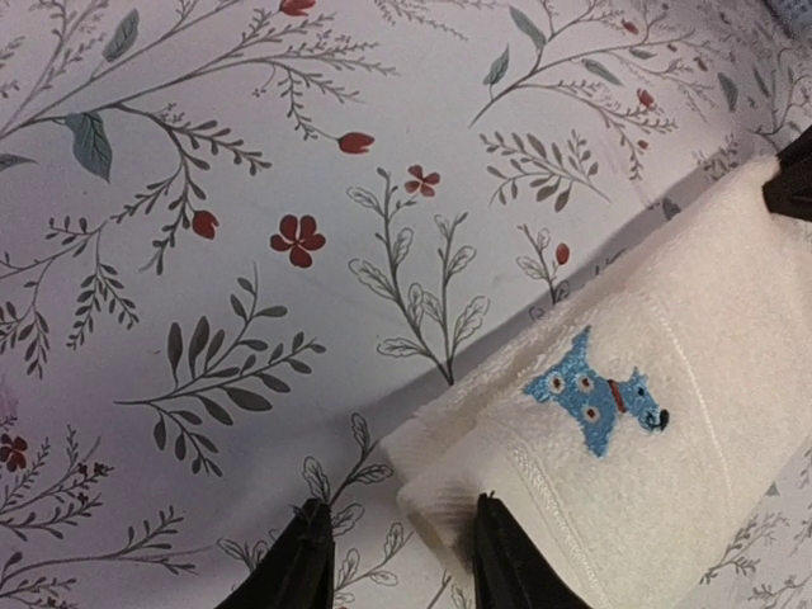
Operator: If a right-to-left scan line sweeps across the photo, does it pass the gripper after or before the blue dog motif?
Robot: after
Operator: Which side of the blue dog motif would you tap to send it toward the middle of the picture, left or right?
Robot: right
